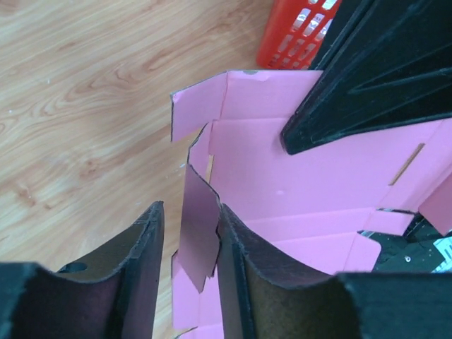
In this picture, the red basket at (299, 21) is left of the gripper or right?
right
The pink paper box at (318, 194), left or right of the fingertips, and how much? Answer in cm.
right: 7.6 cm
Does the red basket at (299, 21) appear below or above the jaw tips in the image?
above
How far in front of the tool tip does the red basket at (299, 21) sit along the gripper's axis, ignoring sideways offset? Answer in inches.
10.3 in
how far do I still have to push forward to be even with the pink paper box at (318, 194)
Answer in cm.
2.4 cm
